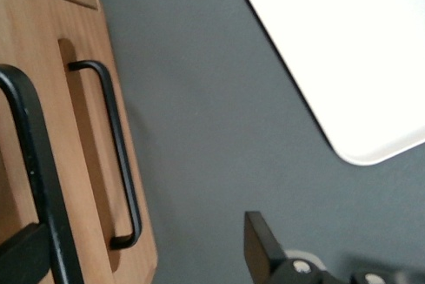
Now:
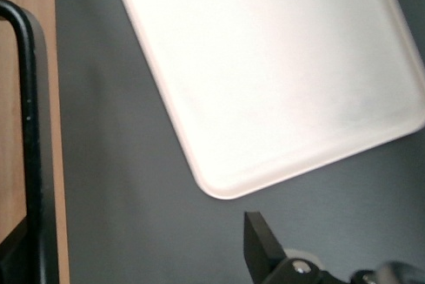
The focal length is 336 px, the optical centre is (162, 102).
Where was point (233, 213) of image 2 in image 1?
[374, 179]
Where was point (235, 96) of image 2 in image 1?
[368, 57]
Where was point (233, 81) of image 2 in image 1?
[364, 42]
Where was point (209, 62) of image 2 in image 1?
[336, 25]
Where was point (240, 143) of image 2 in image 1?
[377, 106]
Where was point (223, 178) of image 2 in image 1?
[362, 144]
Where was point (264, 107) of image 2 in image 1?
[403, 65]
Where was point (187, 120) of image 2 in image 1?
[317, 90]
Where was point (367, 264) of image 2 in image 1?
out of view
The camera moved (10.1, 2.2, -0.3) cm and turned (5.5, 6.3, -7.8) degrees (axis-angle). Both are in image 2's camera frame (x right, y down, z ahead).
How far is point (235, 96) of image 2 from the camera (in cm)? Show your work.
In image 1: (368, 57)
Lens distortion: small
Corrected for the turn = (368, 57) rotated by (-5.5, -6.3, 7.8) degrees = (321, 115)
Shift in x = 321 - 235 = 86 px
Pixels from centre = 321 - 162 = 159 px
Depth = (focal length * move right - pixels from centre * move ahead) / shift = (336 * 10.1 - 159 * (-0.3)) / 86 = (3393.6 - (-47.7)) / 86 = 3441.3 / 86 = 40.0 cm
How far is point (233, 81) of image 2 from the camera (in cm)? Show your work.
In image 1: (364, 42)
Lens distortion: small
Corrected for the turn = (364, 42) rotated by (-5.5, -6.3, 7.8) degrees = (319, 101)
Shift in x = 319 - 233 = 86 px
Pixels from centre = 319 - 162 = 157 px
Depth = (focal length * move right - pixels from centre * move ahead) / shift = (336 * 10.1 - 157 * (-0.3)) / 86 = (3393.6 - (-47.1)) / 86 = 3440.7 / 86 = 40.0 cm
